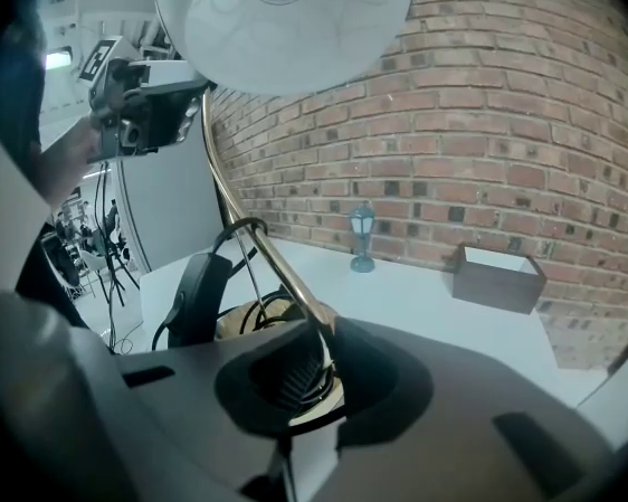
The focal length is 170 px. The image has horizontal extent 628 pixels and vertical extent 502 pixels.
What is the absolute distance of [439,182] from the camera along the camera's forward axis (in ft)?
1.09

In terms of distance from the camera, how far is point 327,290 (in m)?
0.42

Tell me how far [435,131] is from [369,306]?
1.467ft

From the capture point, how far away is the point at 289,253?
0.65 m

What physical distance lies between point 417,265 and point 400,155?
0.32 m

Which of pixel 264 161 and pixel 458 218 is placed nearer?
pixel 458 218

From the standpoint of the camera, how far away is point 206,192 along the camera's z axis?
2.855 ft

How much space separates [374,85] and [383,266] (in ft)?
1.72

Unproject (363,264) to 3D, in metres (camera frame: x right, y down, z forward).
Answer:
(0.142, 0.040, 0.469)

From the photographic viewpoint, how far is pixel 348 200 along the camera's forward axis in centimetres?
51.4

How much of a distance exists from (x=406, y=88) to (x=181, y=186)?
1.06 meters

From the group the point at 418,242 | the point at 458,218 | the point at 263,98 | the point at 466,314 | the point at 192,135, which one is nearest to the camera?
the point at 466,314

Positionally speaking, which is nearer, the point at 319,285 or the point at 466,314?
the point at 466,314

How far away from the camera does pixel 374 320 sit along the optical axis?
1.028 feet

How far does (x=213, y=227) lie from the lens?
961mm

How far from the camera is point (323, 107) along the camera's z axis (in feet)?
1.39

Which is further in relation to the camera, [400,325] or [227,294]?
[227,294]

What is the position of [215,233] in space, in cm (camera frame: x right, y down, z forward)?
(-61.4, -10.3, 97.3)

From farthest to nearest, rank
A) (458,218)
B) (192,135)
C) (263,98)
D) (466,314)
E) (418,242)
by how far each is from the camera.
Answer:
1. (192,135)
2. (263,98)
3. (418,242)
4. (458,218)
5. (466,314)

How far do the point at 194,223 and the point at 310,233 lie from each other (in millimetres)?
698

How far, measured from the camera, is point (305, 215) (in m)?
0.65

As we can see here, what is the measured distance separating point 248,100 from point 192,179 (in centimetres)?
51.4

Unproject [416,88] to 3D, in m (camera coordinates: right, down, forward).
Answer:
(0.244, -0.396, 0.261)
